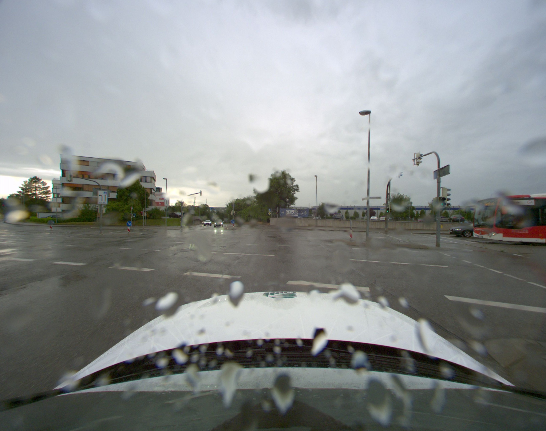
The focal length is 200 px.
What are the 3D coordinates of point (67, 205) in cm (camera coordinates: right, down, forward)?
(-5053, -211, 4921)

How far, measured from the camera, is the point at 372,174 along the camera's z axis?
12441 millimetres

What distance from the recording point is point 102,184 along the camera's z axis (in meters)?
52.1

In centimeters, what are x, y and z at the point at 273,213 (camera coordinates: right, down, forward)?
(-61, -22, 4307)

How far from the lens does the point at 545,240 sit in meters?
11.6

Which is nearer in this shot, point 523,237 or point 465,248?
point 465,248

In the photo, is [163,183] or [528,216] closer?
[528,216]

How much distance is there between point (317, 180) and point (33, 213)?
3615 inches

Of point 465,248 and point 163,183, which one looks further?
point 163,183

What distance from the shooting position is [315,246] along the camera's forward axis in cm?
1045

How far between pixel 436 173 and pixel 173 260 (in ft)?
48.5

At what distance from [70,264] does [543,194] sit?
23.2 m

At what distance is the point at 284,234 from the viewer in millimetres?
18735

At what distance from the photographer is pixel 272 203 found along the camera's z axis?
4165cm

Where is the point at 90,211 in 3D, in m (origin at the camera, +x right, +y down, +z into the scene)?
(-42.30, -0.72, 46.36)

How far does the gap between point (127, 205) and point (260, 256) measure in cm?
4919

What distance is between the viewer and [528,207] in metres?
11.9

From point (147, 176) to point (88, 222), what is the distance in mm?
17416

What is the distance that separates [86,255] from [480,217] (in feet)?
77.2

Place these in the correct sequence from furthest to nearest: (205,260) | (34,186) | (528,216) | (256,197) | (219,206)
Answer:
(34,186) > (256,197) > (219,206) > (528,216) > (205,260)

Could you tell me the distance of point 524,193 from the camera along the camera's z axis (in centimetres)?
1218

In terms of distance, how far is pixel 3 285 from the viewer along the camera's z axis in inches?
195

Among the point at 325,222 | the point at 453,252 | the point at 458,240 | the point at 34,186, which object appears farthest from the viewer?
the point at 34,186
